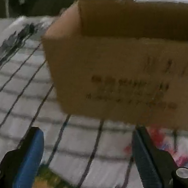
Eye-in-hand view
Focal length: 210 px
Farther one, the spot at (92, 125) or the spot at (179, 51)? -> the spot at (92, 125)
Which one is more in the foreground, the spot at (98, 93) or the spot at (165, 160)? -> the spot at (165, 160)
How much distance lies between the spot at (165, 160) and the spot at (28, 73), point to point? -> 43.4cm
the spot at (86, 159) vs the spot at (96, 26), which is further away -> the spot at (96, 26)
what depth is the spot at (28, 73) at -> 47.8cm
